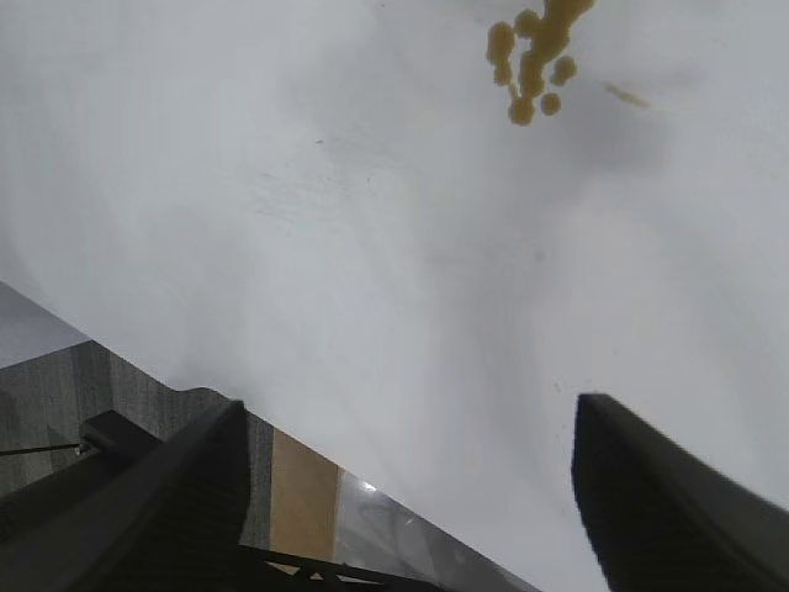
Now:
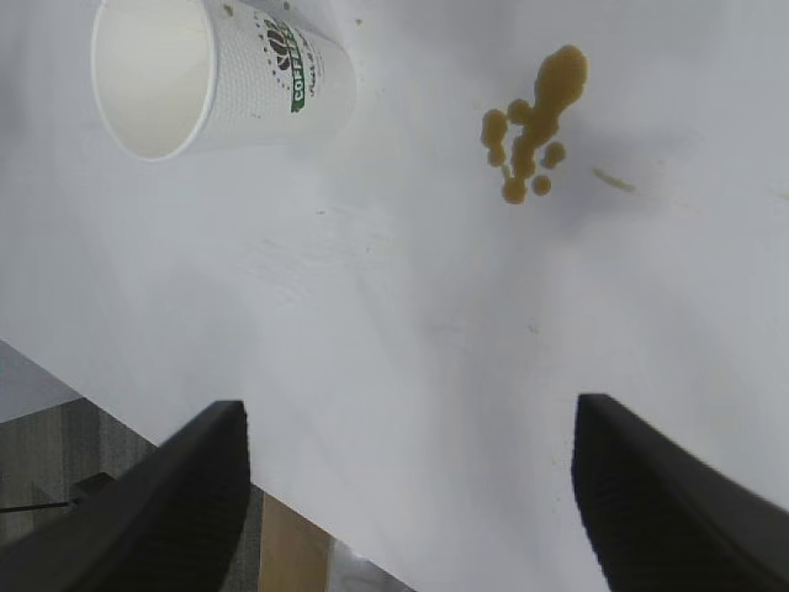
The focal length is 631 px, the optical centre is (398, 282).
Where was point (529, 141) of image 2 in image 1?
[538, 56]
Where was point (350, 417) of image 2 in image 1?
[355, 351]
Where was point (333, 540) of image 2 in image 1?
[341, 471]
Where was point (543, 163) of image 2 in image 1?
[552, 80]
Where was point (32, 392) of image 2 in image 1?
[39, 335]
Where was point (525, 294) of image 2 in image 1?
[533, 221]
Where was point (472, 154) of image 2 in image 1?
[477, 73]
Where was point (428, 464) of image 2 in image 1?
[433, 395]
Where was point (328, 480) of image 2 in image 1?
[334, 413]
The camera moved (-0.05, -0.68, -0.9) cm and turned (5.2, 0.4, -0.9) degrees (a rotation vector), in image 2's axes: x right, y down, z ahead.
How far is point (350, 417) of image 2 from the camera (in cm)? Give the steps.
Match in image 1: (355, 351)
Lens distortion: small
Corrected for the turn = (355, 351) rotated by (-5.2, -0.4, 0.9) degrees = (348, 409)
Parallax in y = 409 - 417 = -8 px, too small to triangulate
Depth ≈ 38.3 cm
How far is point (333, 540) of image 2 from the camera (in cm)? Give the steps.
Match in image 1: (341, 471)
Lens distortion: small
Corrected for the turn = (341, 471) rotated by (-5.2, -0.4, 0.9) degrees = (331, 534)
Parallax in y = 534 - 540 = -6 px, too small to triangulate
Depth ≈ 41.2 cm
